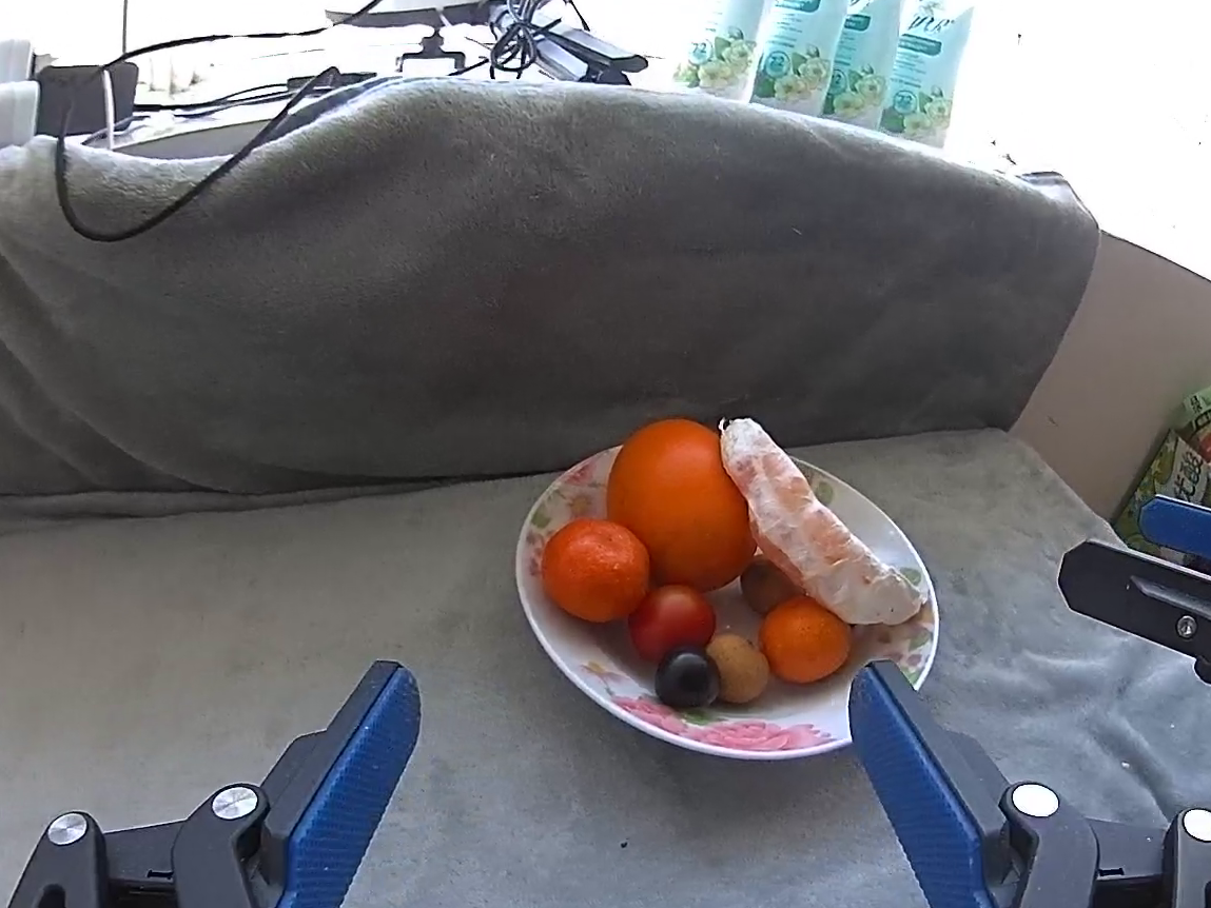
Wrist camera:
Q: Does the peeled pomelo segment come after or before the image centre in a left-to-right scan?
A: After
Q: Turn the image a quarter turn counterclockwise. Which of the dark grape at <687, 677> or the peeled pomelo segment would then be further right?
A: The dark grape
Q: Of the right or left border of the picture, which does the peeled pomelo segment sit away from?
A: Left
